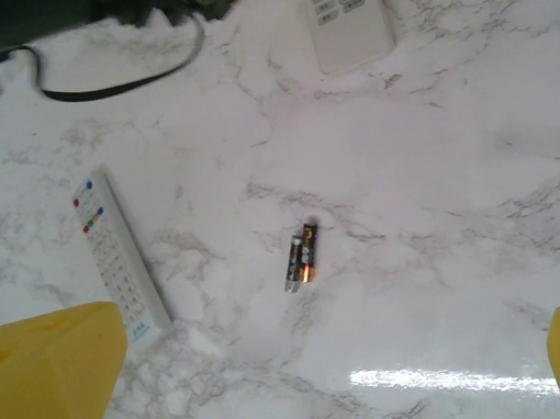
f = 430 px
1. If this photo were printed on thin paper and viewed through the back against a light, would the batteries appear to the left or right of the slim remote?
left
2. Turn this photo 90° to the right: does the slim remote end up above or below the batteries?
above
